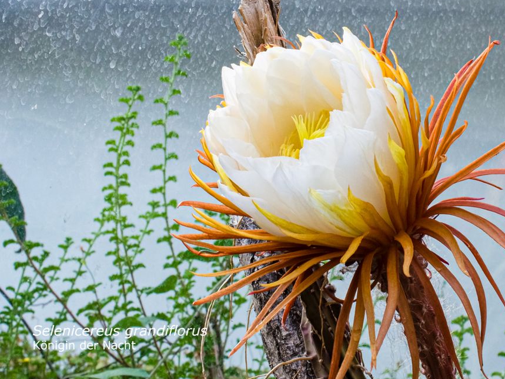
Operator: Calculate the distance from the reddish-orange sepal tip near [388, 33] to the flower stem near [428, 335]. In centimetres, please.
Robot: 22.9 centimetres
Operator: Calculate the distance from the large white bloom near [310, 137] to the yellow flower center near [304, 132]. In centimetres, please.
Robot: 0.6 centimetres
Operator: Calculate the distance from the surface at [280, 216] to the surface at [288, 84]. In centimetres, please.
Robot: 10.2 centimetres
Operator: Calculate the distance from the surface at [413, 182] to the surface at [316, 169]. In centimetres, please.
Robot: 8.1 centimetres
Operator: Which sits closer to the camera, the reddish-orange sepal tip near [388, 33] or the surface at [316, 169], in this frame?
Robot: That's the surface at [316, 169].
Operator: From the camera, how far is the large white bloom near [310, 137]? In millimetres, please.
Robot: Approximately 638 millimetres.
